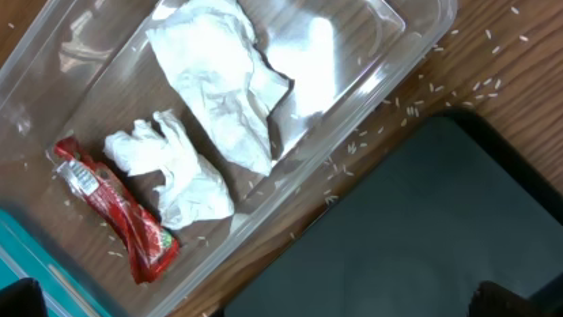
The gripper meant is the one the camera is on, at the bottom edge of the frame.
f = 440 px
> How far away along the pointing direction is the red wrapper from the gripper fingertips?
~24.5 centimeters
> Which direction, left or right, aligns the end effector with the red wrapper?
Left
